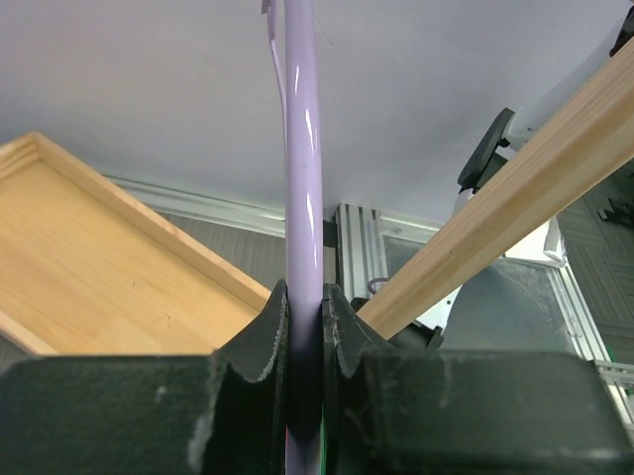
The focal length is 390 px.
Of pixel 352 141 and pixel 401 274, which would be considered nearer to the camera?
pixel 401 274

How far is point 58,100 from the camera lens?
58.3cm

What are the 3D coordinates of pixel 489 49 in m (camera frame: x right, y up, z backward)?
(0.238, 0.263, -0.534)

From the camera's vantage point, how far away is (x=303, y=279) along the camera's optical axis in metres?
0.119

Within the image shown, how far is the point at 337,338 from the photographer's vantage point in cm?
9.3

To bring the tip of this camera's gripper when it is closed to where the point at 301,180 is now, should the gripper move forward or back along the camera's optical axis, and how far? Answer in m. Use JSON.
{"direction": "back", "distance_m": 0.025}

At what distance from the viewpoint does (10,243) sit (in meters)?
0.534

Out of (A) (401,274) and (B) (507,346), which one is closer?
(A) (401,274)

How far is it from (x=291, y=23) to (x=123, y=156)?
2.076 ft

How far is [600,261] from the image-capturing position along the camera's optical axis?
2383 mm

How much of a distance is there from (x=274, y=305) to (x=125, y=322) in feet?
1.591

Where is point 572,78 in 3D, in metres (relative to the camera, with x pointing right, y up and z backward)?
(0.280, 0.177, -0.423)

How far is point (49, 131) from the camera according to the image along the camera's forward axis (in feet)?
2.054

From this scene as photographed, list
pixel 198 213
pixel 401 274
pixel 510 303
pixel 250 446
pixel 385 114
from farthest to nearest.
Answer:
pixel 510 303, pixel 198 213, pixel 385 114, pixel 401 274, pixel 250 446

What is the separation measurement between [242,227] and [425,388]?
2.246 ft

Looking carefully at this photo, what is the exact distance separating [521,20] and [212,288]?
567 millimetres

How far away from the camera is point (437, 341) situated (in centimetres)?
50.5

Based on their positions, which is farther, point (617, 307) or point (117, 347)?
point (617, 307)

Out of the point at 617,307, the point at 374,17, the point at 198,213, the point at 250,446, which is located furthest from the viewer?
the point at 617,307

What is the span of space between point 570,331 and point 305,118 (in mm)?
889

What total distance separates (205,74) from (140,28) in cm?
9.7

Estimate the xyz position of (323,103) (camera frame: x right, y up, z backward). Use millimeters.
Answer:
(9, 211, -602)

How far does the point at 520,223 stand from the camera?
0.160 metres

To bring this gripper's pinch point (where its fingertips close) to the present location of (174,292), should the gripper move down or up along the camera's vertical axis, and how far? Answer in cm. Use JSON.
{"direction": "down", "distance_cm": 6.0}

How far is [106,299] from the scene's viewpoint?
53.5 centimetres

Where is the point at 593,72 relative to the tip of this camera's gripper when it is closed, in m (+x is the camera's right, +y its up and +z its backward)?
(0.282, 0.187, -0.239)

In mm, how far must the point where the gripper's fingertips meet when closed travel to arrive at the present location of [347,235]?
609
